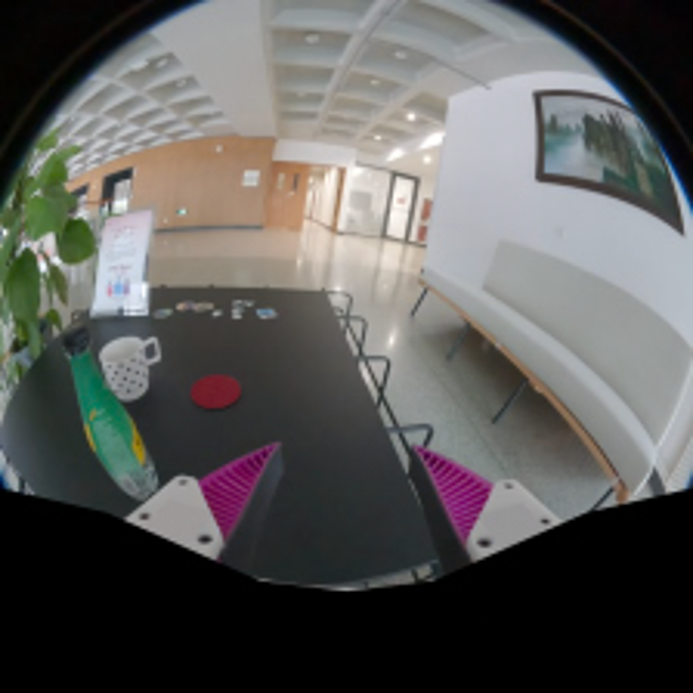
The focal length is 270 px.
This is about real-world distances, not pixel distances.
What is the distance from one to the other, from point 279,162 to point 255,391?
696.6cm

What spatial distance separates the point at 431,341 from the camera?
69.17 inches

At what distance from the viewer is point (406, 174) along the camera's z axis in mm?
5661

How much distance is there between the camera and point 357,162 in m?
5.65

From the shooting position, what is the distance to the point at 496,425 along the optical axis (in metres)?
1.02

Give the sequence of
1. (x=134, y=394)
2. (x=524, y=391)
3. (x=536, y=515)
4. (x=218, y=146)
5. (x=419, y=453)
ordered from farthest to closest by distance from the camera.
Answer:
1. (x=218, y=146)
2. (x=524, y=391)
3. (x=134, y=394)
4. (x=419, y=453)
5. (x=536, y=515)

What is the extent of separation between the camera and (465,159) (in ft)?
7.93

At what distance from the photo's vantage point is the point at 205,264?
10.822ft

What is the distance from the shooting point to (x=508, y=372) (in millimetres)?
1506

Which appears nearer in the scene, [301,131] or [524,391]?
[524,391]

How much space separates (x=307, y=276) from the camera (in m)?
3.10

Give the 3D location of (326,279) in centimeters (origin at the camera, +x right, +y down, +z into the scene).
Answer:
(-23.1, -74.3, 300.0)

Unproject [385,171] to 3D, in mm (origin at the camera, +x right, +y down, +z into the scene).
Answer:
(956, -4337, 5694)

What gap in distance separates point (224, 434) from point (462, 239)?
3.07 m

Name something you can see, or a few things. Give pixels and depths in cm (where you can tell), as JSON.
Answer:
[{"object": "pale floor", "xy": [465, 372], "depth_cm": 142.0}, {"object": "leafy green plant", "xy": [32, 233]}, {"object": "long white bench", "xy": [558, 357], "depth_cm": 77.8}, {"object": "white sign board", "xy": [122, 261]}, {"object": "white mug", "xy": [128, 366], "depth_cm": 31.3}, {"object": "green bottle", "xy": [112, 431]}]

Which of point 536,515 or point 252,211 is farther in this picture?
point 252,211

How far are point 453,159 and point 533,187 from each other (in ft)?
5.09

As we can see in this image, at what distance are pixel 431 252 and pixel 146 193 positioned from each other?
6839 mm
